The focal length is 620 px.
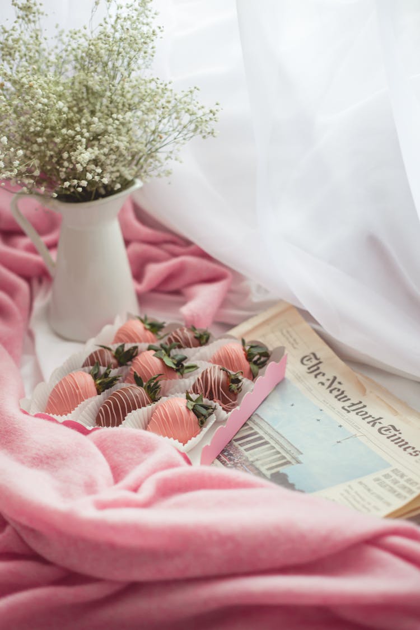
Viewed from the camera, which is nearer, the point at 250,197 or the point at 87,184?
the point at 87,184

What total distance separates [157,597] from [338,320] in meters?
0.48

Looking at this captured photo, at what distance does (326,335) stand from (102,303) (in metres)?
0.35

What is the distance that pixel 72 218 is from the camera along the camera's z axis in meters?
0.90

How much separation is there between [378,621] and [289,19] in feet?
2.36

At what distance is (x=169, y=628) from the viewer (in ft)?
1.64

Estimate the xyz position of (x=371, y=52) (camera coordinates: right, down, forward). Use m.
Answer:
(0.21, -0.34, 0.80)

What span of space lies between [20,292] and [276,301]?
1.43ft

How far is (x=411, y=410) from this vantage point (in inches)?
30.4

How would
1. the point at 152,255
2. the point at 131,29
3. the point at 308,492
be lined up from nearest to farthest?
the point at 308,492
the point at 131,29
the point at 152,255

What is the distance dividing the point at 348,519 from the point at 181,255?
69cm

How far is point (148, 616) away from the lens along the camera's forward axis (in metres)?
0.49

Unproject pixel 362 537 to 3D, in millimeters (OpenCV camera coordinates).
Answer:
(121, 177, 490)

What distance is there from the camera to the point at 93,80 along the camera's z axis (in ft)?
2.58

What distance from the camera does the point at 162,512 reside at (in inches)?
20.7

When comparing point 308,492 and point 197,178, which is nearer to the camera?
point 308,492

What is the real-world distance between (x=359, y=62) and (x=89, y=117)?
14.3 inches

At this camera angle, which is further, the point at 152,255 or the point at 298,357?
the point at 152,255

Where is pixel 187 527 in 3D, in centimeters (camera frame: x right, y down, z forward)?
(-2, 17, 50)

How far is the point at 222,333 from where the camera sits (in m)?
1.00

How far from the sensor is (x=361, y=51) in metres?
0.81

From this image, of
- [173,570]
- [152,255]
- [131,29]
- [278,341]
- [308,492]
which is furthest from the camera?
[152,255]

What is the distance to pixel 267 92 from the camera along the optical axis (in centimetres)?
82
